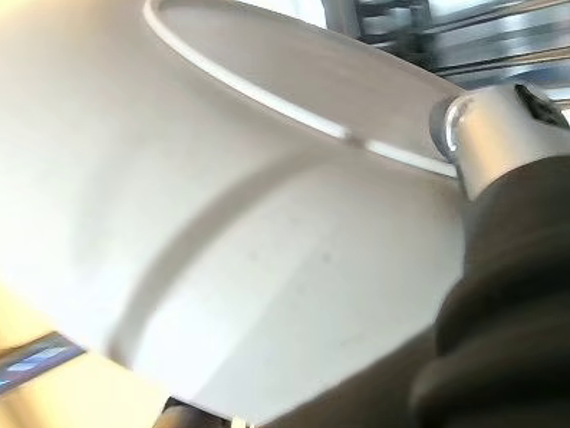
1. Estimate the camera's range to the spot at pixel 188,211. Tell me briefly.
Close to 8.0 cm.
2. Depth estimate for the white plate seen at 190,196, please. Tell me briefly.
Approximately 8.1 cm.
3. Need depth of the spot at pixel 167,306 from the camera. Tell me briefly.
Maybe 7.8 cm.
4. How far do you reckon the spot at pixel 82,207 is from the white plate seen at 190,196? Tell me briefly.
My estimate is 1.9 cm.
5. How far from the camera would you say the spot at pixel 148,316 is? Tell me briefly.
7.9 cm or so.
